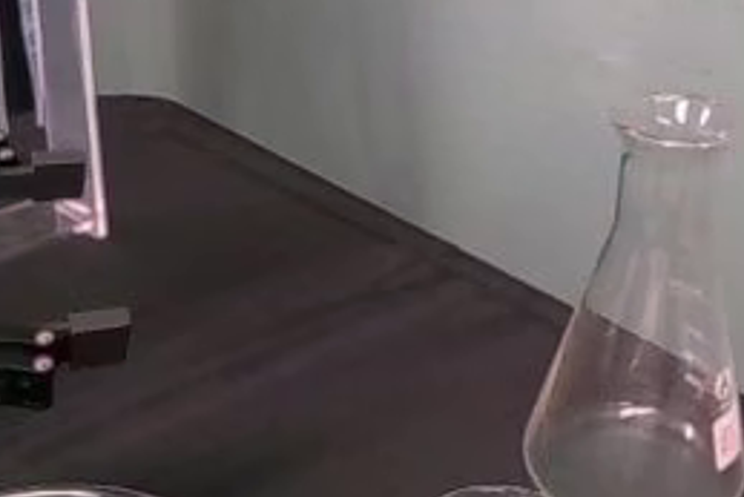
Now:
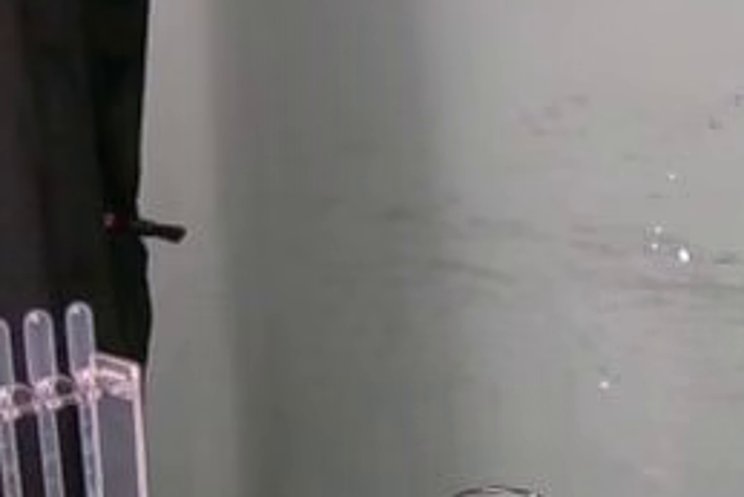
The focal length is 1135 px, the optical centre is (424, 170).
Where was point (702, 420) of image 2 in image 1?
[670, 5]
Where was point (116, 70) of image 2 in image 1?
out of view
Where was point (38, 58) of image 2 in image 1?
out of view
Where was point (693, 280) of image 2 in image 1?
out of view
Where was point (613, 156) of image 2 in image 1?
out of view
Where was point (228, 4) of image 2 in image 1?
out of view
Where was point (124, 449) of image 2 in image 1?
out of view
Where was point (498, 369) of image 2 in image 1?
out of view
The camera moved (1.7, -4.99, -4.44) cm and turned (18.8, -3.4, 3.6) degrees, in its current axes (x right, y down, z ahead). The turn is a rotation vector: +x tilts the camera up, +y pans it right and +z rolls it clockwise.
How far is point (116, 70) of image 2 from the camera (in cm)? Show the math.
Same point in image 1: out of view, so can't triangulate
Depth ≈ 118.8 cm
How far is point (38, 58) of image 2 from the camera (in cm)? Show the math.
Same point in image 1: out of view, so can't triangulate
Depth ≈ 93.8 cm
